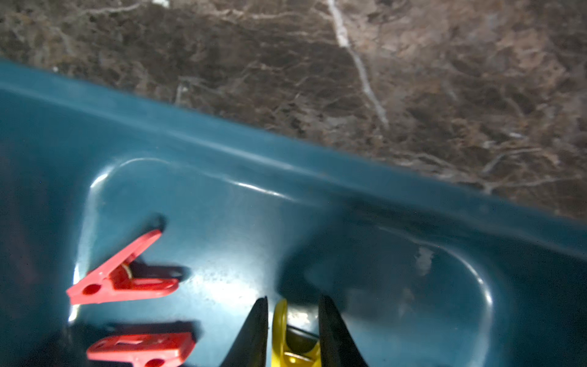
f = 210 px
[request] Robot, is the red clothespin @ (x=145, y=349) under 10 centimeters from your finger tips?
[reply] yep
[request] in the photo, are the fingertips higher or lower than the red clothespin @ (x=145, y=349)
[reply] higher
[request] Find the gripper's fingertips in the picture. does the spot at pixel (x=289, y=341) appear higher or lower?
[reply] lower
